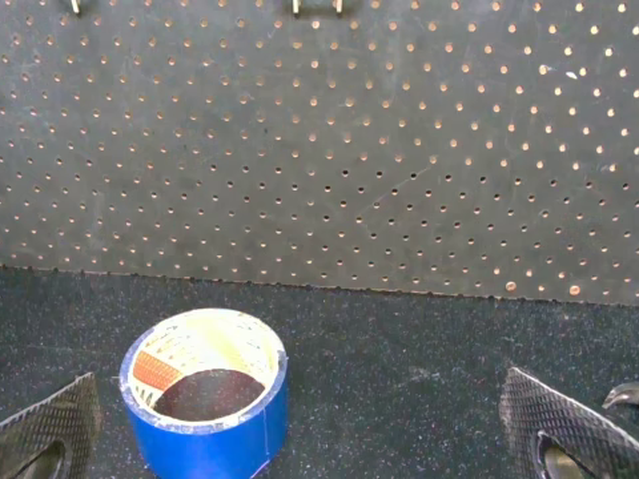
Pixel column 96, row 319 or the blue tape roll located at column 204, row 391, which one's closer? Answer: Closer: the blue tape roll located at column 204, row 391
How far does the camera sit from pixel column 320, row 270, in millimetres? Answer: 385 millimetres.
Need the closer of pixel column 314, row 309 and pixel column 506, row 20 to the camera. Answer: pixel column 506, row 20
